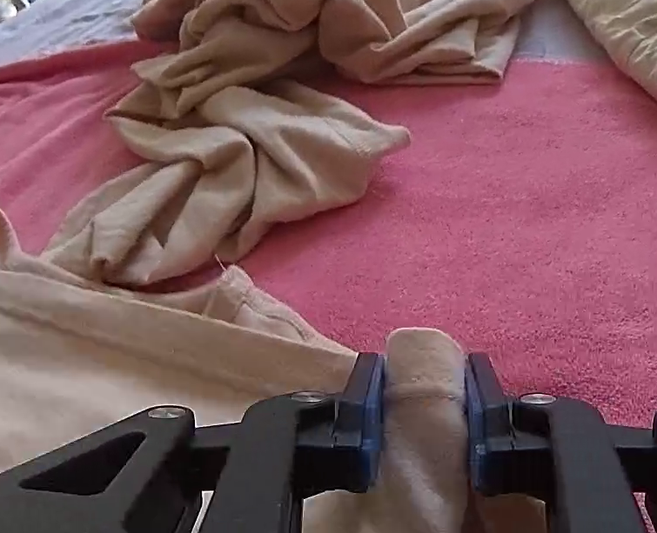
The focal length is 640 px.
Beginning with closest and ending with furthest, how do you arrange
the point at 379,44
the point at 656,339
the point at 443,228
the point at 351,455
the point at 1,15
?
1. the point at 351,455
2. the point at 656,339
3. the point at 443,228
4. the point at 379,44
5. the point at 1,15

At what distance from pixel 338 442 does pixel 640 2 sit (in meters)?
0.29

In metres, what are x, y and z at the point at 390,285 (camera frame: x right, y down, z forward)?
(0.020, 0.006, 0.216)

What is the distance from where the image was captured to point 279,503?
72mm

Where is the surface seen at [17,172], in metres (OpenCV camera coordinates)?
(-0.182, -0.050, 0.345)

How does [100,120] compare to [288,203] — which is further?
[100,120]

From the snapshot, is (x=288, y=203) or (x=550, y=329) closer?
(x=550, y=329)

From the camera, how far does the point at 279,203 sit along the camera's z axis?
24.2cm

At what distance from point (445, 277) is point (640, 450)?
0.439 feet

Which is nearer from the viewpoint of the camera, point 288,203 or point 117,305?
point 117,305

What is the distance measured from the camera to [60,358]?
0.18 metres

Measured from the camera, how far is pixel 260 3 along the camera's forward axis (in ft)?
1.02

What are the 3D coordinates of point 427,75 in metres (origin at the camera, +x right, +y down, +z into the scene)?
(0.050, -0.098, 0.321)

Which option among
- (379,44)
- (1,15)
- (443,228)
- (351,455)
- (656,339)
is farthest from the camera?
(1,15)

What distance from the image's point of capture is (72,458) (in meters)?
0.08

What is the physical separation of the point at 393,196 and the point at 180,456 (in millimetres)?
181

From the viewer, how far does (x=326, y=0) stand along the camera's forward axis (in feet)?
0.98

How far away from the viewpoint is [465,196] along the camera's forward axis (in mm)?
246

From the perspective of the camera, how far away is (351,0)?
0.984 ft

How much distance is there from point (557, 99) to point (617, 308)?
0.454ft

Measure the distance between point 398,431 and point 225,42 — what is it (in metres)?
0.25

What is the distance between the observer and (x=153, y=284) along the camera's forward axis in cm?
23.4

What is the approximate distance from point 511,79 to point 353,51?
0.269 feet
